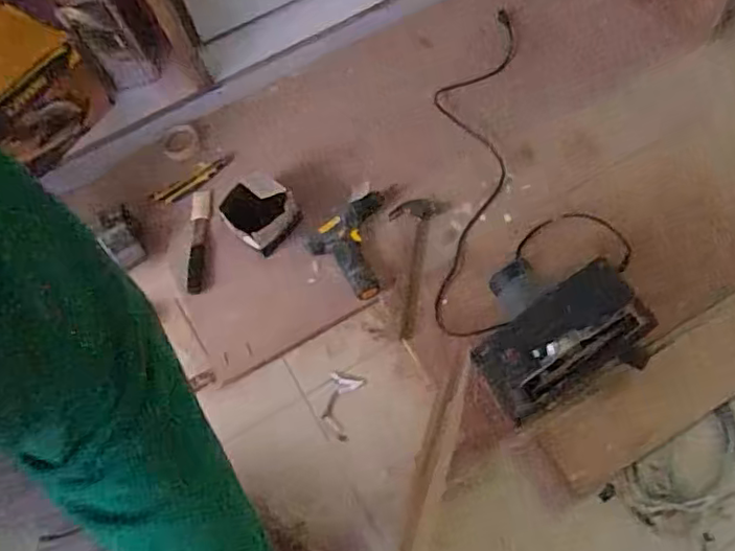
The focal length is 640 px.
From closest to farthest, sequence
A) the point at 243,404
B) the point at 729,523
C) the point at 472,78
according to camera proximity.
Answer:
the point at 729,523
the point at 243,404
the point at 472,78

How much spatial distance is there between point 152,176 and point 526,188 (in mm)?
889

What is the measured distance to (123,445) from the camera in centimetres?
36.6

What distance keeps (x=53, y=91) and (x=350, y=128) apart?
636 millimetres

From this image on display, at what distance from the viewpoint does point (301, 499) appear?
117.3 cm

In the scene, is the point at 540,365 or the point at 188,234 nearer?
the point at 540,365

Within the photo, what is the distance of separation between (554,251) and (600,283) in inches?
7.94

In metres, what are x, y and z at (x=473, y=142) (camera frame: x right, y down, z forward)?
(0.232, -0.291, 1.379)

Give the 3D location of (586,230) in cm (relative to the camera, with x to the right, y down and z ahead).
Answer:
(42.5, -8.7, 121.1)

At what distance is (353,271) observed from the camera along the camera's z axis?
1298 millimetres

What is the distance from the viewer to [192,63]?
1.429 m

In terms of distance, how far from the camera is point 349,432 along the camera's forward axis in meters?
1.190

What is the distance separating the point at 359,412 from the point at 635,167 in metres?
0.721

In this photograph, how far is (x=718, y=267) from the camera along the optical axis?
1.190 m

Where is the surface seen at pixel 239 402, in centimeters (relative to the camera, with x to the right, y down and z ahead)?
(-23.8, 23.9, 123.5)

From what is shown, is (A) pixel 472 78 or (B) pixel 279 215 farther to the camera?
(A) pixel 472 78

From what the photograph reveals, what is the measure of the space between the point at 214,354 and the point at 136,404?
925 mm

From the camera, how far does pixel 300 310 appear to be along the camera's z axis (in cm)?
129.6

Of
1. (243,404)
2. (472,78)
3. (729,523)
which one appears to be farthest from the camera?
(472,78)

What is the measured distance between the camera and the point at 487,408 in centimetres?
110.3

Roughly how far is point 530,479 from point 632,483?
0.564 feet

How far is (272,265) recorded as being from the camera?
51.89 inches
